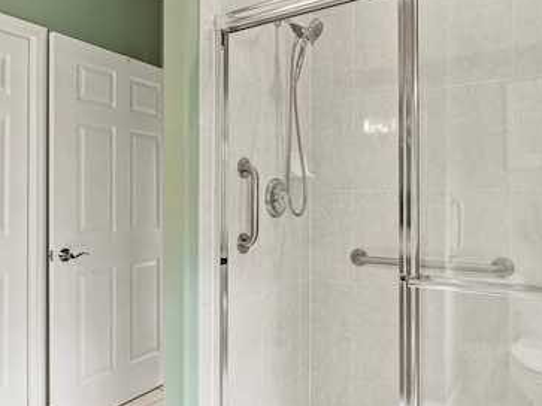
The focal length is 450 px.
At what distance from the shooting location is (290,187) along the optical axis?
2.04 m

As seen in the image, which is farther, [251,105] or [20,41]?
[20,41]

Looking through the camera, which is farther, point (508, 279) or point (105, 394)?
point (105, 394)

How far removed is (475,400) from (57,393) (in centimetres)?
194

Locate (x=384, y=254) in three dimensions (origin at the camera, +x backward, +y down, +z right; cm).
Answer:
(-205, 23, 51)

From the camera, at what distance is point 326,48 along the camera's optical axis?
196 cm

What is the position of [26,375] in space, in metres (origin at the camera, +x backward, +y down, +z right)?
(-2.31, 0.88, -1.25)

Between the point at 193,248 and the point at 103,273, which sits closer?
the point at 193,248

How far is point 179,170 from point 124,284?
4.15 feet

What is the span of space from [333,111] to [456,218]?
828 mm

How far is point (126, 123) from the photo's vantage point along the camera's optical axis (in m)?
2.64

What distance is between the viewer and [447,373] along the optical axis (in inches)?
59.1

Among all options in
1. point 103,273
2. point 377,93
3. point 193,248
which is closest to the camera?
point 193,248

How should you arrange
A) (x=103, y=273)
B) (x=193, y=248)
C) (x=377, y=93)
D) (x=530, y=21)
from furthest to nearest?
(x=103, y=273), (x=377, y=93), (x=193, y=248), (x=530, y=21)

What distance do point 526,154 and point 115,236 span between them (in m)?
2.07

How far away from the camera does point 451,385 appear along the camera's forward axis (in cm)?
151

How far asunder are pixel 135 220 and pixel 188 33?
4.53 ft

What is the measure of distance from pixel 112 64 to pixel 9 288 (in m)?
1.32

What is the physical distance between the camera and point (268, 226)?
1968 mm

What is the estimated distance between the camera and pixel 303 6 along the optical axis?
1.58 m

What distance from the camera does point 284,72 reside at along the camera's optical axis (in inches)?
77.1

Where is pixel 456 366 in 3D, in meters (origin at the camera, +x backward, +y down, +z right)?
(-1.51, 0.53, 0.60)

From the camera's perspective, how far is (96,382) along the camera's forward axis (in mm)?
2482
